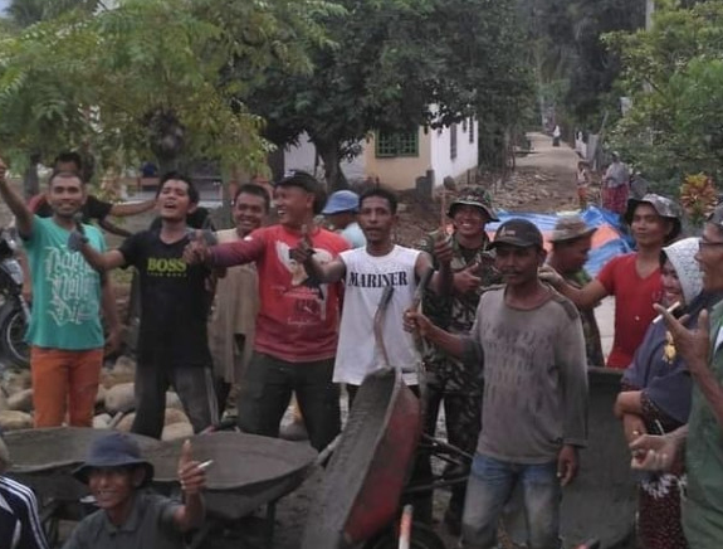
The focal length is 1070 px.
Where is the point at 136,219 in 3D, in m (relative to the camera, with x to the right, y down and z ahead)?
(-3.87, -0.94, 18.59)

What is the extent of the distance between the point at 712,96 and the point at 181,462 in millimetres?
11848

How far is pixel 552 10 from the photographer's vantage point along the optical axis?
126 feet

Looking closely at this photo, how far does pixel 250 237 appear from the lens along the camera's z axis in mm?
5754

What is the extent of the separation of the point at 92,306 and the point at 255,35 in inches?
204

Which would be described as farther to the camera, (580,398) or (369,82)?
(369,82)

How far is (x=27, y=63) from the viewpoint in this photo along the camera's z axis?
9.15 m

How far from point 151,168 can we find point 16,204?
535cm

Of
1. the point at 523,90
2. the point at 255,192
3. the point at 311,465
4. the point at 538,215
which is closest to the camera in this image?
the point at 311,465

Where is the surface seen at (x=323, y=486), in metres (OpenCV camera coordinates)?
(-0.17, 0.97, 4.98)

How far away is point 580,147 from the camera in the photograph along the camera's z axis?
55509 mm

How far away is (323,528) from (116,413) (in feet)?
9.82

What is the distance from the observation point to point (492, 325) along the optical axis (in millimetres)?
4564

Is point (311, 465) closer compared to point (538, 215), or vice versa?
point (311, 465)

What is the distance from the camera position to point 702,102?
14265 mm

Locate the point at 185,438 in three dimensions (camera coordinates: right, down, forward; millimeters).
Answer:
(-878, 819, 5420)

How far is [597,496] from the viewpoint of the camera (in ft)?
17.4

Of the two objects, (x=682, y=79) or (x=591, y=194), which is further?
(x=591, y=194)

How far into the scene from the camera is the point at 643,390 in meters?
3.92

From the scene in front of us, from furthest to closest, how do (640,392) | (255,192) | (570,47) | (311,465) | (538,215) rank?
(570,47), (538,215), (255,192), (311,465), (640,392)

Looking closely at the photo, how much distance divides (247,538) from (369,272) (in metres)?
1.42

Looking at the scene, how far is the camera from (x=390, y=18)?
2170cm

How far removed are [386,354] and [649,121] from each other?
490 inches
